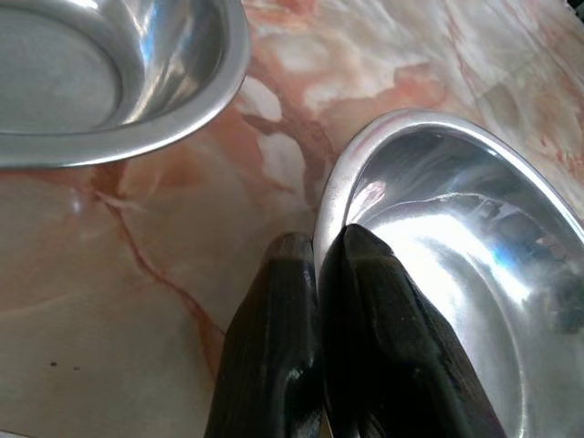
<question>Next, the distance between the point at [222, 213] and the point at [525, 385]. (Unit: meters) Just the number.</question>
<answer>0.146</answer>
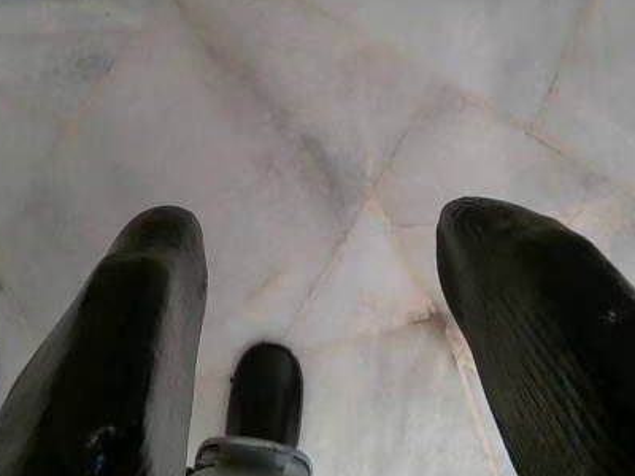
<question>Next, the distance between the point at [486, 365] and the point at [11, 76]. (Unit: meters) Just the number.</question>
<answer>0.690</answer>
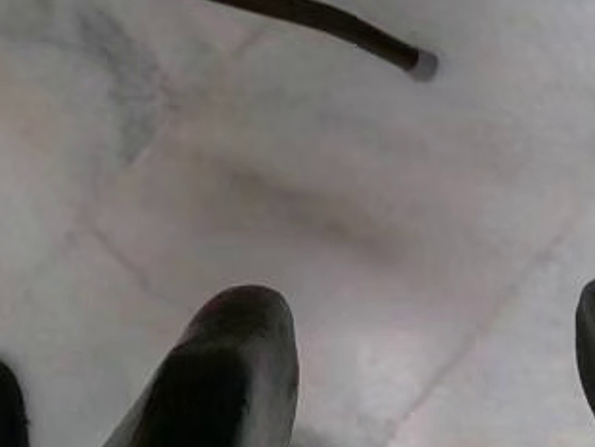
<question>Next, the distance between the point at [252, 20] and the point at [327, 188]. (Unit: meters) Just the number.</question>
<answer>0.166</answer>
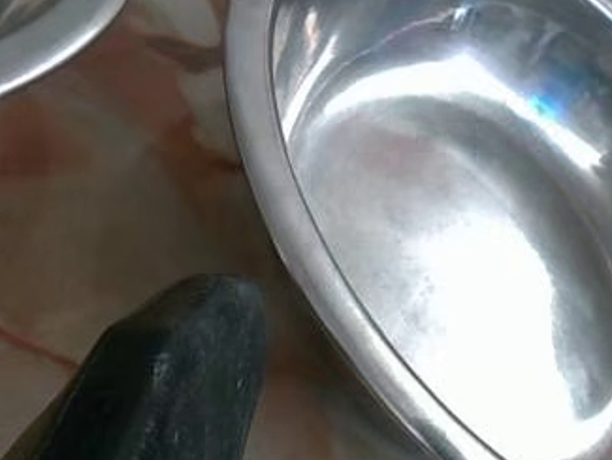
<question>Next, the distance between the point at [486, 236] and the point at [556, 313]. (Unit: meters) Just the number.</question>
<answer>0.028</answer>
